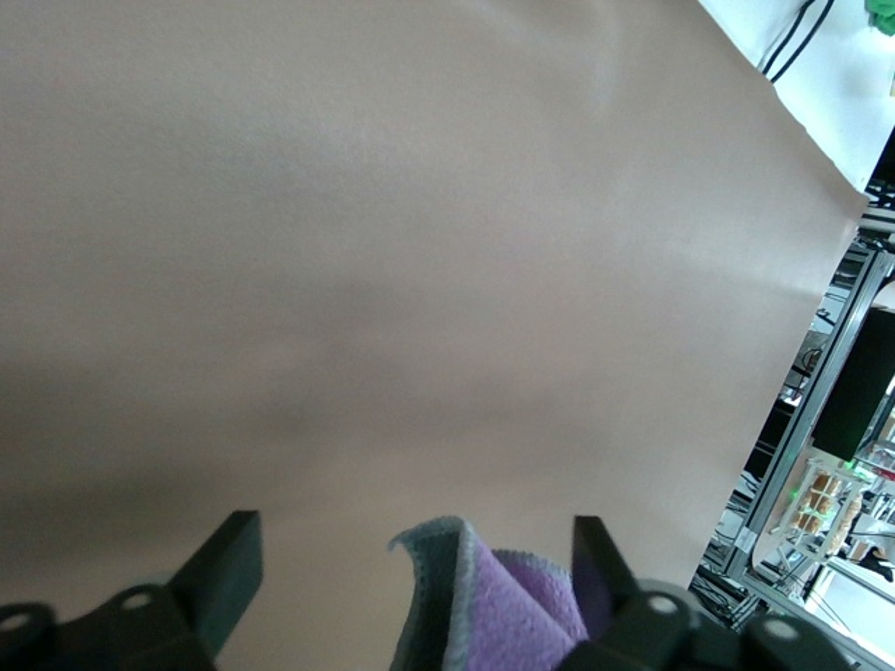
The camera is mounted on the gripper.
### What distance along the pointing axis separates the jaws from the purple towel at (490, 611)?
~0.7cm

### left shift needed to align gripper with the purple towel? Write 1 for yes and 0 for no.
0

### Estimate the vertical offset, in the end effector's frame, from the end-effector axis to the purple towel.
down 2.5cm

